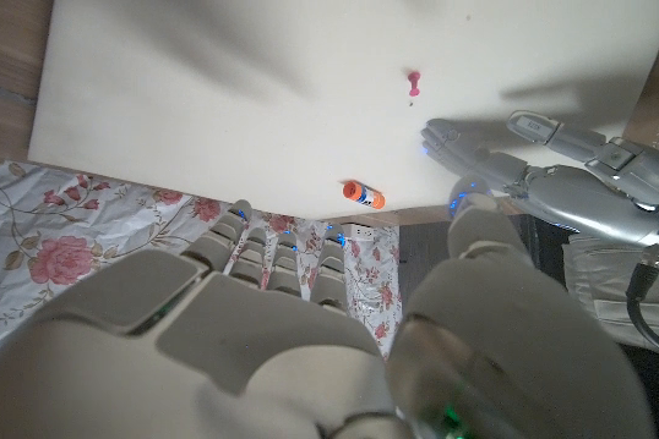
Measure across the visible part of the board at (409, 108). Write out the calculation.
Real size ≈ 52.5 cm
Edge pixels: (37, 108), (630, 108)
Apparent size = 630 - 37 = 593 px
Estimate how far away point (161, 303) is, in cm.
6.2
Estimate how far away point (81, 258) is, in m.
0.491
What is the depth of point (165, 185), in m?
0.481
